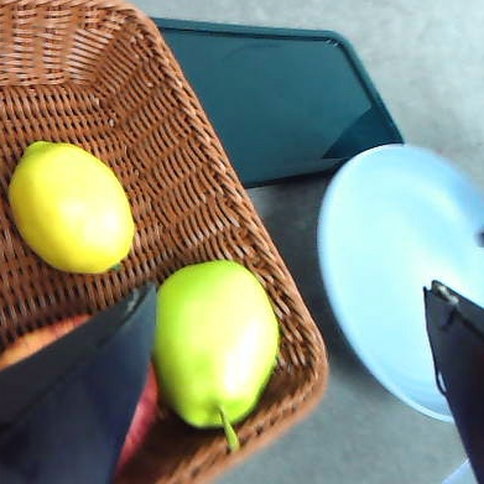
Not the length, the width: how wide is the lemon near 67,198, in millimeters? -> 71
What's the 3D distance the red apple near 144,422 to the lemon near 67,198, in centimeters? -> 11.7
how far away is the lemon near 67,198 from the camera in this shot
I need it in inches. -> 11.4
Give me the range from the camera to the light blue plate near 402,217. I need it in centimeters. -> 49.0
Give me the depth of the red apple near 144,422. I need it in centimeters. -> 26.2
